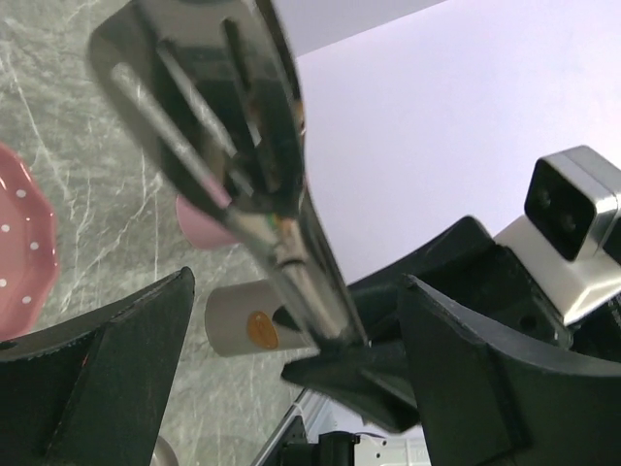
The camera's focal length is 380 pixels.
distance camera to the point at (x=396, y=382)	18 centimeters
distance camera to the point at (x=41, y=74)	37 centimeters
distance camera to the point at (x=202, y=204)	11 centimeters
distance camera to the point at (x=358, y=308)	21 centimeters
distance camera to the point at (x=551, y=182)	18 centimeters
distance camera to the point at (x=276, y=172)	11 centimeters
